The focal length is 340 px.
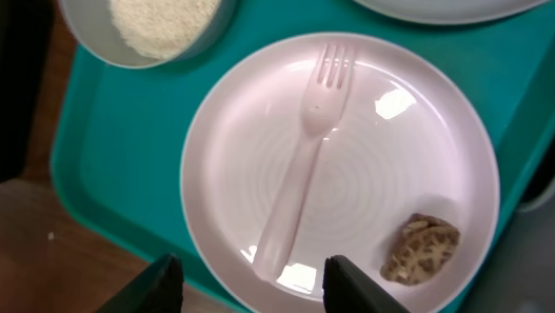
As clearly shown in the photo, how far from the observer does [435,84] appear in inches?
7.86

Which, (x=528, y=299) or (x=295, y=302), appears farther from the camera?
(x=295, y=302)

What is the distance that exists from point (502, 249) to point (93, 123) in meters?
0.294

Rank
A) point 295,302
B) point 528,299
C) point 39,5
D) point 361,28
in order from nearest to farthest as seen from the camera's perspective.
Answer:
1. point 528,299
2. point 361,28
3. point 295,302
4. point 39,5

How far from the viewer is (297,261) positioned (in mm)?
243

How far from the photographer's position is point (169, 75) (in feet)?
0.824

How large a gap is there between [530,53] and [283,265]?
198 millimetres

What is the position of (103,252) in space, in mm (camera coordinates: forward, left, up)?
(286, 151, -83)

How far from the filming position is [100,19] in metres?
0.235

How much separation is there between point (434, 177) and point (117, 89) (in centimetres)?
23.8

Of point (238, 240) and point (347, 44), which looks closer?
point (347, 44)

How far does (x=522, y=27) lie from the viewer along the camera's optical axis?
0.201 meters

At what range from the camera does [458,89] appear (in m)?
0.196

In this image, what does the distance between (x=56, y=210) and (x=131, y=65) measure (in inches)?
6.67

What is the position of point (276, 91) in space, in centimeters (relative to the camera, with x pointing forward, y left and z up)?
(23.2, 0.1, 4.4)

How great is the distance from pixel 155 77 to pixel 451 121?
20.4cm

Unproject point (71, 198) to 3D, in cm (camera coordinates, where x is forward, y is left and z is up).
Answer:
(27.0, 17.0, -3.5)

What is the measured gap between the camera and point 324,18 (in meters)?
0.223

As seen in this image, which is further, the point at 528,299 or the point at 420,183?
the point at 420,183

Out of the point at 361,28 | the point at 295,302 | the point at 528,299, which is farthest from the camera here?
the point at 295,302

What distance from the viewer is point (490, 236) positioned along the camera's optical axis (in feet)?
0.652

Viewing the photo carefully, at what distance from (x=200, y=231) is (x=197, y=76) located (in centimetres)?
11.3

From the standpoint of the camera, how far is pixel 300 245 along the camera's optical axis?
0.241 meters
